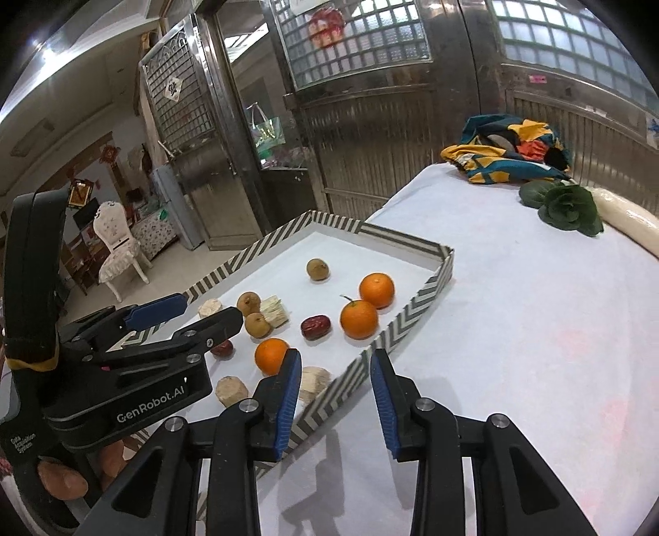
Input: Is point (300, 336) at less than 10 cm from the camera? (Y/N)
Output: N
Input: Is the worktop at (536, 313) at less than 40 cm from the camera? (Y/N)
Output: Y
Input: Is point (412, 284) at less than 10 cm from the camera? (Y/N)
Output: N
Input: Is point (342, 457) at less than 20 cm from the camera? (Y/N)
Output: Y
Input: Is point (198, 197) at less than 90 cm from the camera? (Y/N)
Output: N
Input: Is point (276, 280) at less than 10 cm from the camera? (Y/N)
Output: N
